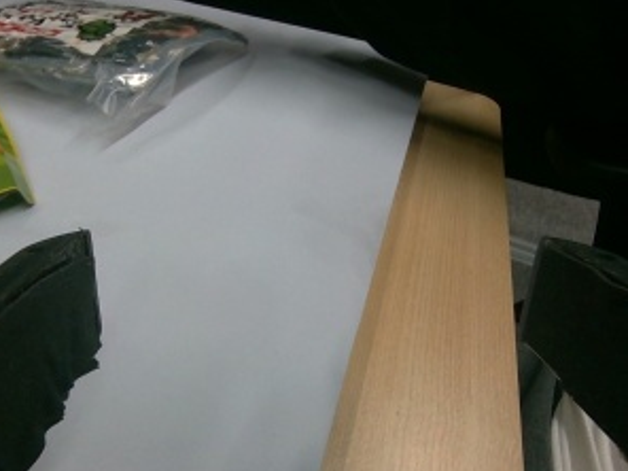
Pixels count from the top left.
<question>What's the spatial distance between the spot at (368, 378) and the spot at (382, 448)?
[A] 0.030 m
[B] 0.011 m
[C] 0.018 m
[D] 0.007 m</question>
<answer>A</answer>
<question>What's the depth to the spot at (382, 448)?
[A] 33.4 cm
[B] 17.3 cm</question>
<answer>B</answer>
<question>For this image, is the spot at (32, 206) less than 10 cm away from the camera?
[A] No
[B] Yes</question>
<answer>A</answer>
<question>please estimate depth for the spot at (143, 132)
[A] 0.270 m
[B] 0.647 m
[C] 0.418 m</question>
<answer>A</answer>
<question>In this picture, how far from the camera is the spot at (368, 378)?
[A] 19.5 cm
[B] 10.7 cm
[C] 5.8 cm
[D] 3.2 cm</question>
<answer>A</answer>
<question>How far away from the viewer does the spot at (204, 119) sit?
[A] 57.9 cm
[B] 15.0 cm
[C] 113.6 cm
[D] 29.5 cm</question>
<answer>D</answer>
